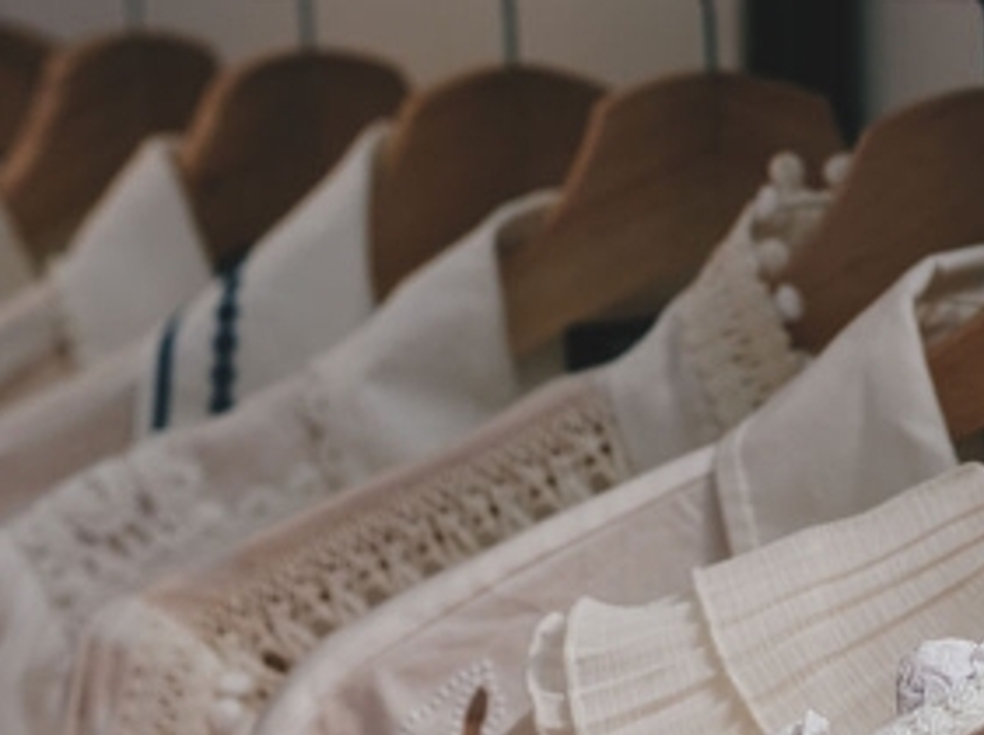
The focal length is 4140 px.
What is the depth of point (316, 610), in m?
1.436
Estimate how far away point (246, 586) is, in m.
1.433
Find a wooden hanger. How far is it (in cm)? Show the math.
Position in the image: (278, 138)
Endpoints: (194, 215), (369, 57)
Size in the image = √((369 − 194)² + (215 − 57)²) = 236 px
Actual size ≈ 10.2 cm
Distance from the camera = focal length × actual size ÷ size in the image = 4140 × 10.2 ÷ 236 = 178.9 cm
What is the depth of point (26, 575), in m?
1.509
